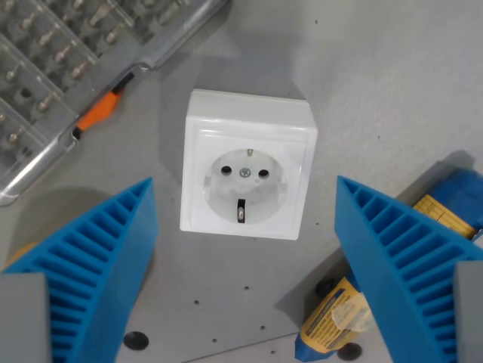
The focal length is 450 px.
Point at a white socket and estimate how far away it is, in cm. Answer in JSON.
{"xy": [250, 144], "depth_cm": 20.9}
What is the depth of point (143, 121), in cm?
25.2
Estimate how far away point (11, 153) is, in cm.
24.2
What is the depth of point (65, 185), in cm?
26.9
